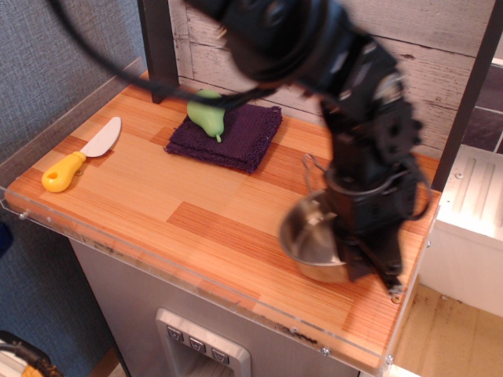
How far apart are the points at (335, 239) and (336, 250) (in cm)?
1.4
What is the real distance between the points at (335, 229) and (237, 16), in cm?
21.8
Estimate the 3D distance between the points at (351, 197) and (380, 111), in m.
0.074
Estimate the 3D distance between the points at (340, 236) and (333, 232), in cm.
0.7
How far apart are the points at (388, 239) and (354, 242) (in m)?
0.027
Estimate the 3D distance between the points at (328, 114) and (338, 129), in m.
0.015
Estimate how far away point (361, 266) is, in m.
0.338
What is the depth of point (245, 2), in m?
0.159
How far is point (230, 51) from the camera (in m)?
0.187
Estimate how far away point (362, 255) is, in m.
0.329
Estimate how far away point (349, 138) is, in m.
0.269
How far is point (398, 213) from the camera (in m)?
0.320
